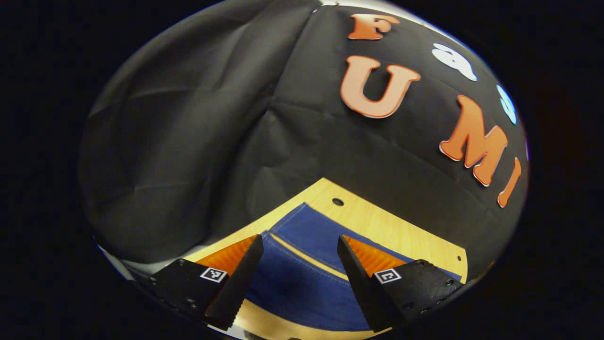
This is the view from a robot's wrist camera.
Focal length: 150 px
(1) Of the two, the table near x=391, y=231 and the jeans near x=302, y=283, which is closest to the camera?
Solution: The jeans
(2) Of the two, the spot at x=371, y=165 and the spot at x=262, y=276, which is closest to the camera?
Solution: The spot at x=262, y=276
(3) Of the two, the spot at x=314, y=112 and the spot at x=271, y=270, which is closest to the camera?
Solution: The spot at x=271, y=270
(4) Of the two, the spot at x=233, y=236 and the spot at x=405, y=193, which is closest to the camera?
Solution: The spot at x=233, y=236
